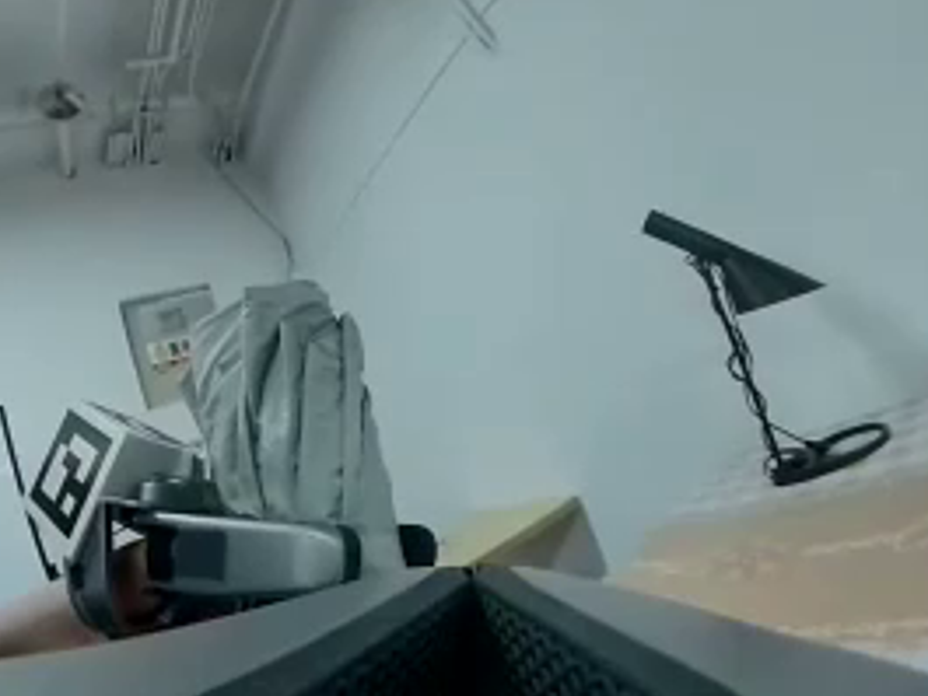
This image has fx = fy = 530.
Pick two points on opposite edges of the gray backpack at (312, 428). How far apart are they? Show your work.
Physical size ≈ 8.2 cm
Edges: (205, 450), (374, 417)
Size in pixels = √((374 - 205)² + (450 - 417)²) = 172 px
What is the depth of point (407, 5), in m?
1.724
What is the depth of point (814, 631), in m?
0.410
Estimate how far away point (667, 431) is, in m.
1.326
